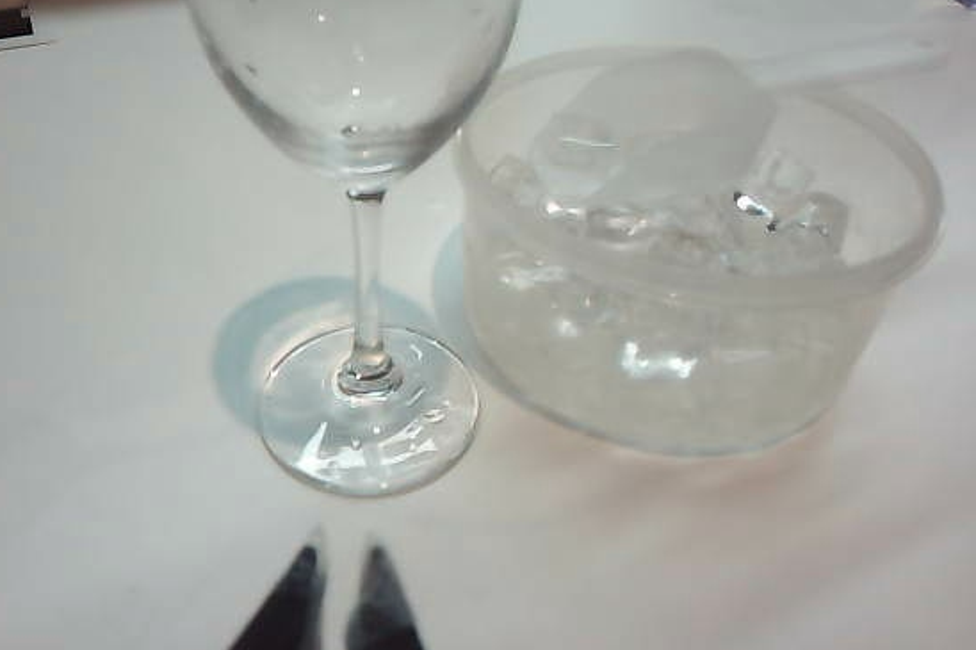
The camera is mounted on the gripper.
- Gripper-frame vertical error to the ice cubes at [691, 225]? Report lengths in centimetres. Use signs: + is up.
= -6
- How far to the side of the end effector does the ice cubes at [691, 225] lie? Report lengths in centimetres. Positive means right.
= 11
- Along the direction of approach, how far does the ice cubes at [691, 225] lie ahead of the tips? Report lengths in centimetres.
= 22
